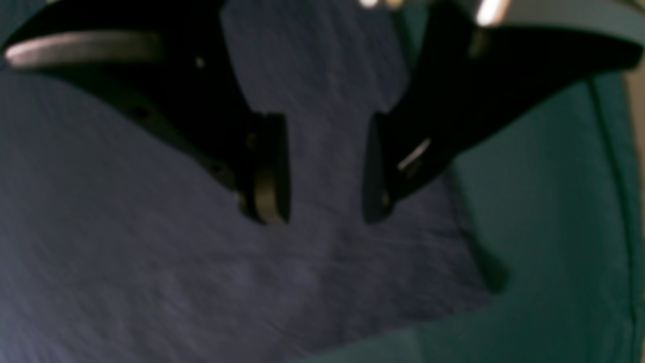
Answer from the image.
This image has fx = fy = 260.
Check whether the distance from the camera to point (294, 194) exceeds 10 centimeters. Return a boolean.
True

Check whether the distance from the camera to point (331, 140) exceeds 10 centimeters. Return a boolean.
True

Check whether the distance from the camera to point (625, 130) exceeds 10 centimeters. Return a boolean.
True

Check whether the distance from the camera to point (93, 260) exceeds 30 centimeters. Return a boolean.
False

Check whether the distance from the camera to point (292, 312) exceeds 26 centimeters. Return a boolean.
False

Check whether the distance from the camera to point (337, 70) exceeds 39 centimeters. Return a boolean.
False

